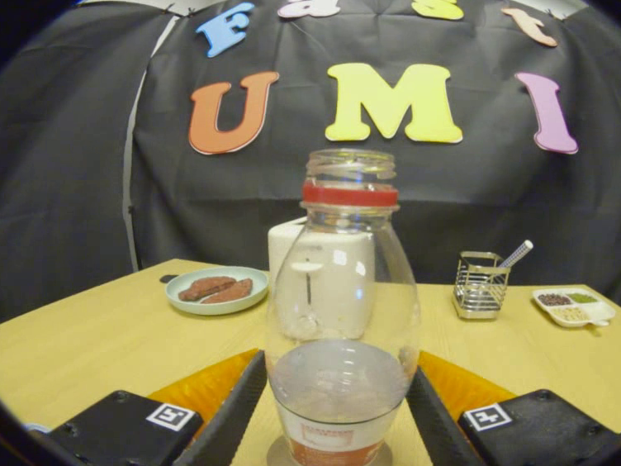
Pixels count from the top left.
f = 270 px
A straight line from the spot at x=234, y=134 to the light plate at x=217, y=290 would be five hundred twenty-eight millimetres long.
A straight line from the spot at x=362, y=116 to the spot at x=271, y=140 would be two hundred fifty-five millimetres long.
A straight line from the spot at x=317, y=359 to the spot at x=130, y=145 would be one thousand one hundred ninety-one millimetres long.
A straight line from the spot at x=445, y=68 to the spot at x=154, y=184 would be one thousand thirty-one millimetres long.
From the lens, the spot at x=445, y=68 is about five hundred twenty-nine millimetres away.
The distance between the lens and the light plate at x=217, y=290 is four hundred ninety-seven millimetres.
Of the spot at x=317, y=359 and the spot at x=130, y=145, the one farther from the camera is the spot at x=130, y=145.
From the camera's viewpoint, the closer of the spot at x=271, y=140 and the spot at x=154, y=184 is the spot at x=271, y=140.
